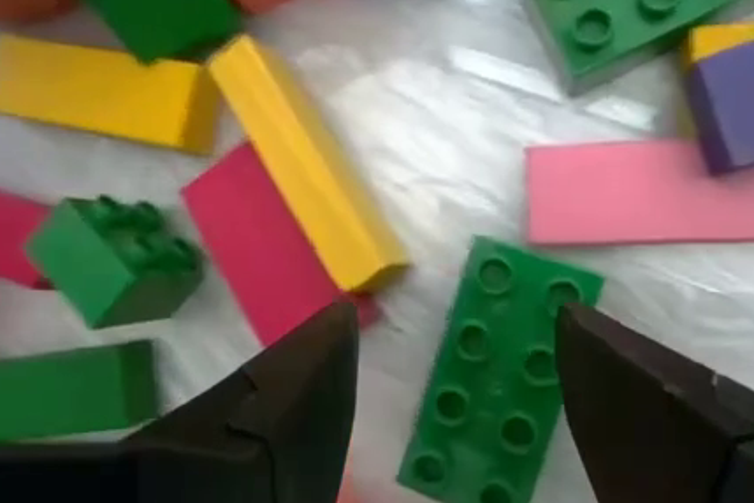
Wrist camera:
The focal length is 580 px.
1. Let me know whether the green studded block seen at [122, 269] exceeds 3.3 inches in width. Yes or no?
No
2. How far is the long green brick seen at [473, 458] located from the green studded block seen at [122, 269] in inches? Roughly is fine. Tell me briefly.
Looks like 4 inches.
